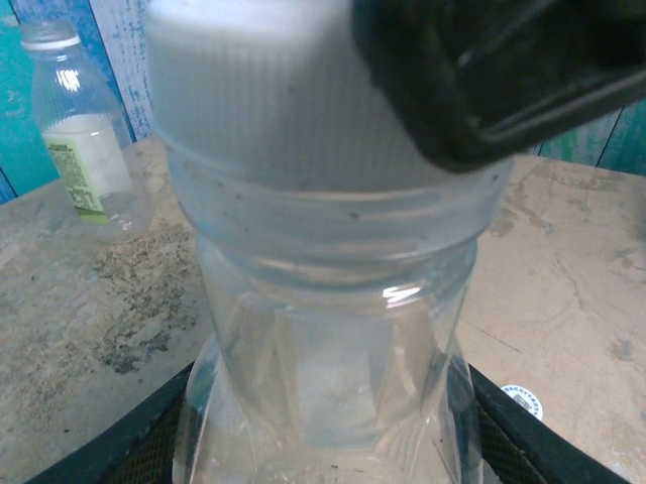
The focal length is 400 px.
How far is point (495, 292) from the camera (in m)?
0.347
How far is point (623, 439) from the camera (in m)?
0.245
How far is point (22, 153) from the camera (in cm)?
49.1
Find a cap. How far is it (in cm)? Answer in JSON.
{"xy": [57, 34], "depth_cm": 30.4}
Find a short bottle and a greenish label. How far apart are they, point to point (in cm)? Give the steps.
Short bottle: at (79, 118), depth ≈ 33.2 cm
Greenish label: at (64, 151), depth ≈ 33.8 cm
Difference across the image ≈ 3.2 cm
Depth difference = 33.8 - 33.2 = 0.6 cm
Total distance = √(difference across the image² + depth difference²) = √(3.2² + 0.6²) = 3.3 cm
